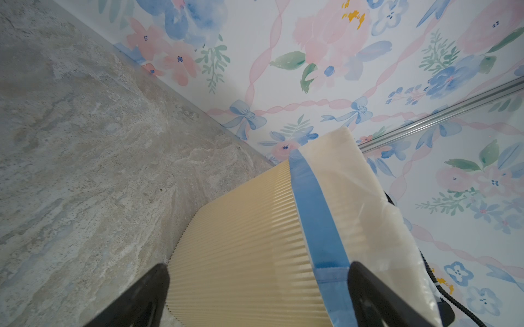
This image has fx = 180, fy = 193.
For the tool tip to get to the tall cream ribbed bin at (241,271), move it 1.8 centimetres left, 9.4 centimetres down and 6.5 centimetres forward.
